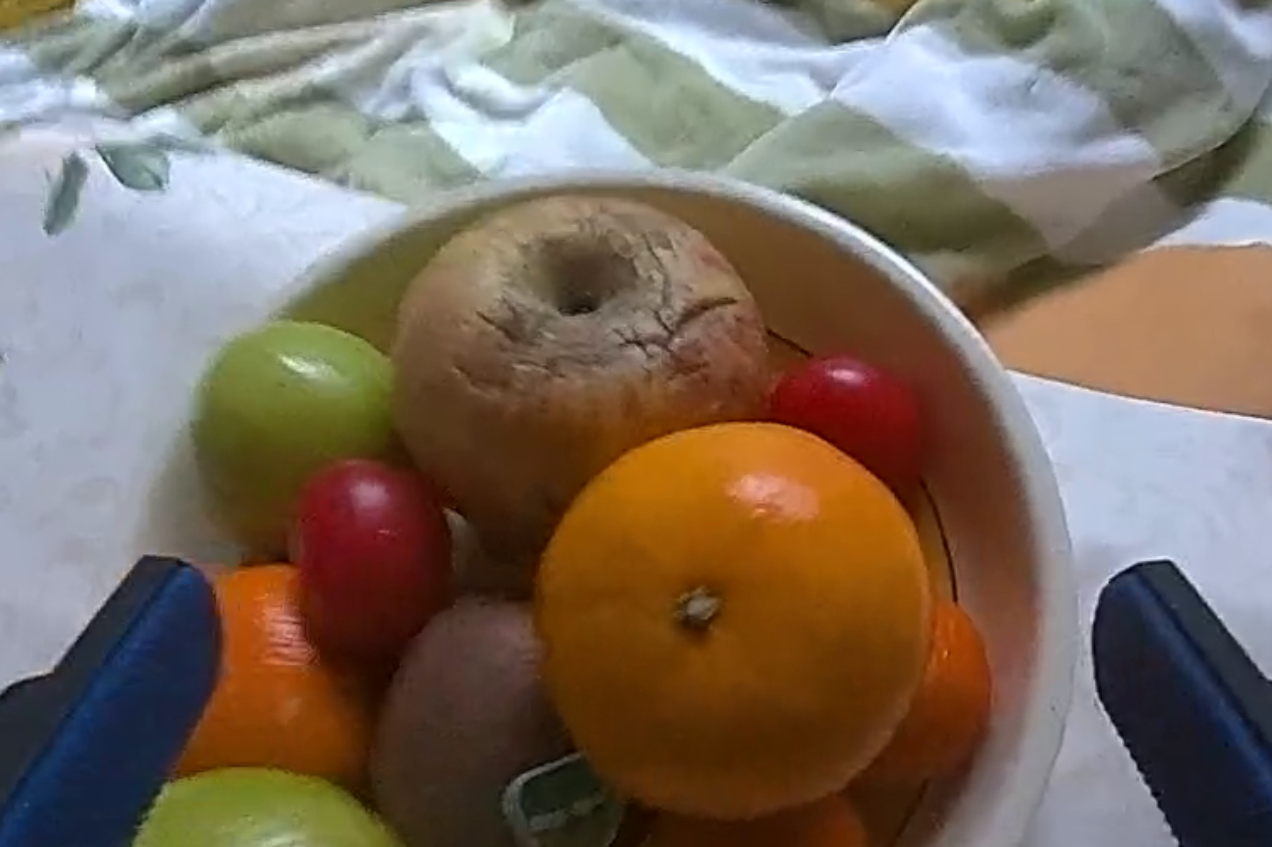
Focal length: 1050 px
Q: To set a cup down as far from the cream bowl @ (1039, 528) as possible, which side of the image should it go on, right or left?
1: left
2: right
A: 1
Q: The cream bowl @ (1039, 528) would end up on which side, left or right, if the picture were turned through 360°?
1: right
2: left
A: 1
Q: To put the stickered kiwi on the opposite side of the large orange @ (733, 613) in the camera's view, should it be moved left or right?
1: left
2: right
A: 2
